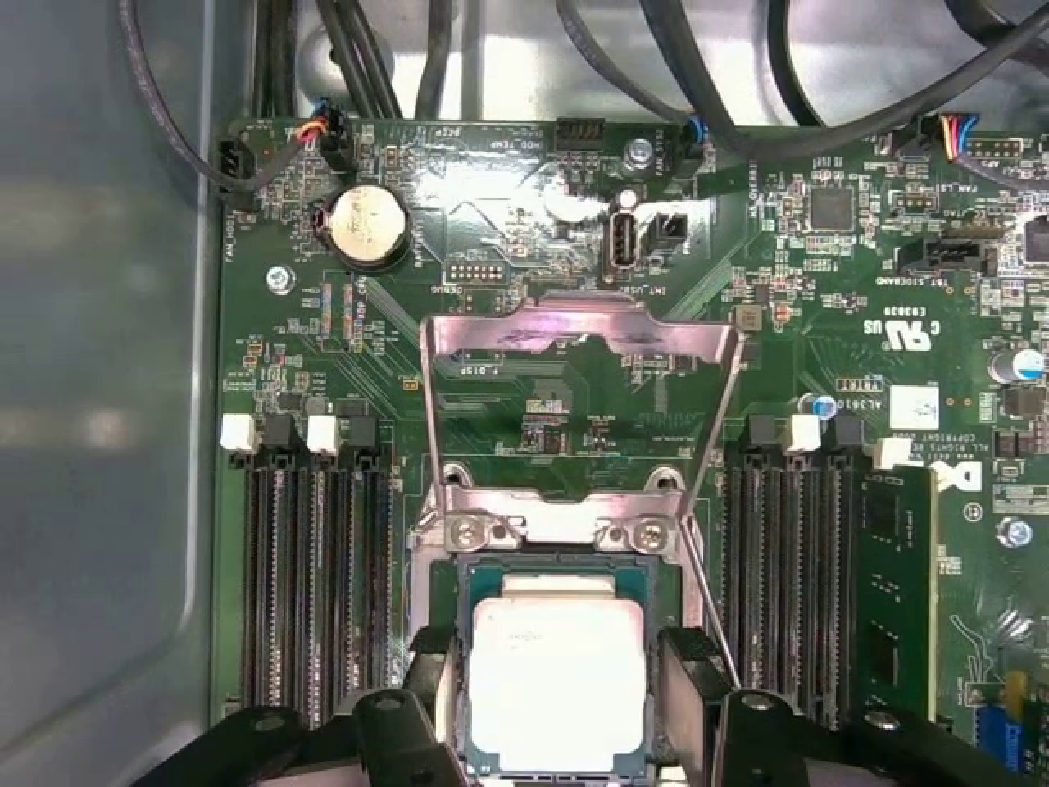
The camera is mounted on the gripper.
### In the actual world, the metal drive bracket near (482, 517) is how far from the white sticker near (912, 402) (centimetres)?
Roughly 12.0 cm in a straight line.

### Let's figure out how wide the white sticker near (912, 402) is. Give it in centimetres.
Maybe 1.3 cm.

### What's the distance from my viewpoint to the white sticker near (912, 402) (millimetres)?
That's 174 mm.

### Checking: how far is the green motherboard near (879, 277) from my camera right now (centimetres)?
About 17.5 cm.

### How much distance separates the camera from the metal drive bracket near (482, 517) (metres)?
About 0.167 m.

